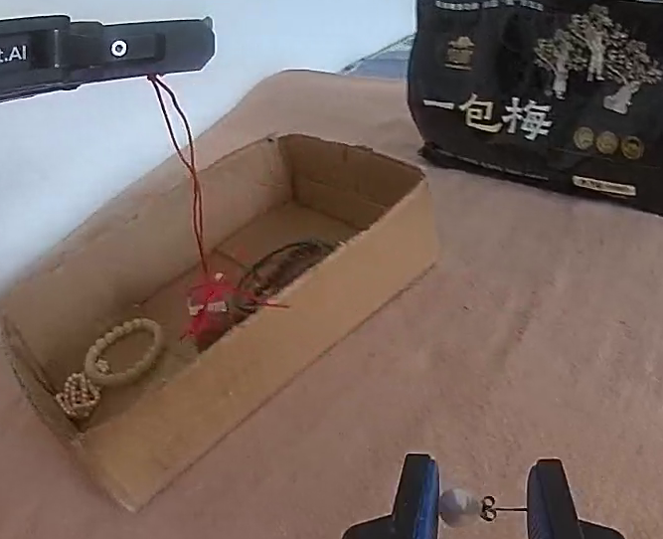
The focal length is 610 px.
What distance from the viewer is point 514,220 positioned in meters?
0.425

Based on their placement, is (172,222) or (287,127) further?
(287,127)

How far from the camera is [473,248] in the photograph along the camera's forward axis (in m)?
0.408

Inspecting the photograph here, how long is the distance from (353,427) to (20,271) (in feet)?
1.387

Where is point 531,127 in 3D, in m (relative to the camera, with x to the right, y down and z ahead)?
(0.147, -0.109, 0.437)

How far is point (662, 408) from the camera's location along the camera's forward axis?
26.2cm

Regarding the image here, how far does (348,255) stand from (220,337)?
0.081 meters

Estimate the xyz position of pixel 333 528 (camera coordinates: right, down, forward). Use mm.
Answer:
(-3, 116, 261)

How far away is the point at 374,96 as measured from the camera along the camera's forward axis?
66.6 centimetres

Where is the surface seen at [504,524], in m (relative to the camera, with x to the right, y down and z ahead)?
(0.071, 0.109, 0.238)

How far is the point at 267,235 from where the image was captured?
1.536ft

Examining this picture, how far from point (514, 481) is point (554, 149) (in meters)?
0.268

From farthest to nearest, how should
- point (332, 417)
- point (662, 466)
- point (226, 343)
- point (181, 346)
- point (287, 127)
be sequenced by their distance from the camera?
1. point (287, 127)
2. point (181, 346)
3. point (332, 417)
4. point (226, 343)
5. point (662, 466)

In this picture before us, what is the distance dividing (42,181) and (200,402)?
383 mm

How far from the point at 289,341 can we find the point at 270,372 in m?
0.020

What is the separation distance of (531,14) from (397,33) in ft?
1.923

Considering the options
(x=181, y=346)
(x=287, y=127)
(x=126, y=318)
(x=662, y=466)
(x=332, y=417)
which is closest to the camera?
(x=662, y=466)

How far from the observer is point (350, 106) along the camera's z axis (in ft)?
2.163

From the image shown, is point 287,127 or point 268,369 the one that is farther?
point 287,127

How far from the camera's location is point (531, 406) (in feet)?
0.942

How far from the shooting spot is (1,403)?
40.2 cm

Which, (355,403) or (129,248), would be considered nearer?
(355,403)

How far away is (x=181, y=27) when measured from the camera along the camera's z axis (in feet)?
0.647
